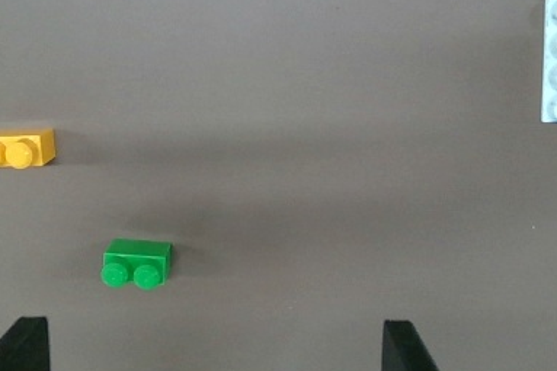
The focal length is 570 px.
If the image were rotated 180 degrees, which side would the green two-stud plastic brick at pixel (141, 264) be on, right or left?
right
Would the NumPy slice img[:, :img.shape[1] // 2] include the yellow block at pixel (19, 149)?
yes
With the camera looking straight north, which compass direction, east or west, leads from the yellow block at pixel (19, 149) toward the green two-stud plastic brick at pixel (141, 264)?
east
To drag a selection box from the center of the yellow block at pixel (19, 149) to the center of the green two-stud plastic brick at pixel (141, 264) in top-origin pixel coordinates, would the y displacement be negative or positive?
positive
